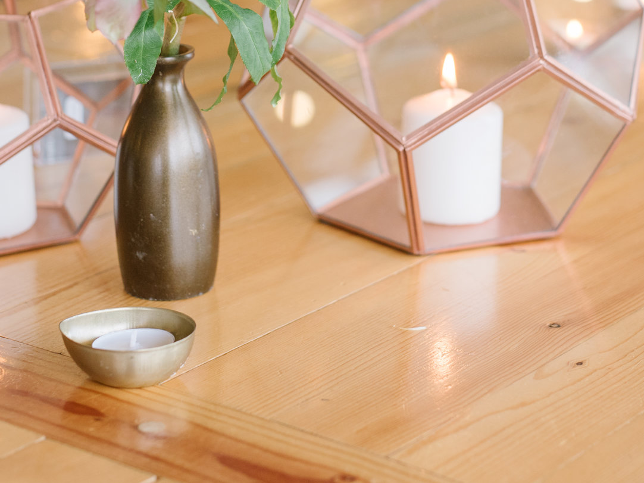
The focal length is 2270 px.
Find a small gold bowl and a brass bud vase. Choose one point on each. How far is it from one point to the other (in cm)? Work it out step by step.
Small gold bowl: pixel (128, 360), depth ≈ 105.0 cm
Brass bud vase: pixel (165, 192), depth ≈ 111.1 cm
Offset across the image ≈ 7.3 cm
Depth offset = 111.1 - 105.0 = 6.1 cm
Total distance = √(offset across the image² + depth offset²) = √(7.3² + 6.1²) = 9.5 cm
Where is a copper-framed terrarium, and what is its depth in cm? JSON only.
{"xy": [456, 62], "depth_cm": 123.7}
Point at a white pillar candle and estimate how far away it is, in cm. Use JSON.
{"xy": [457, 156], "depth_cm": 122.2}
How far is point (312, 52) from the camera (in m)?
1.246
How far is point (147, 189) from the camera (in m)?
1.111
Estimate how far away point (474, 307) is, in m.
1.143
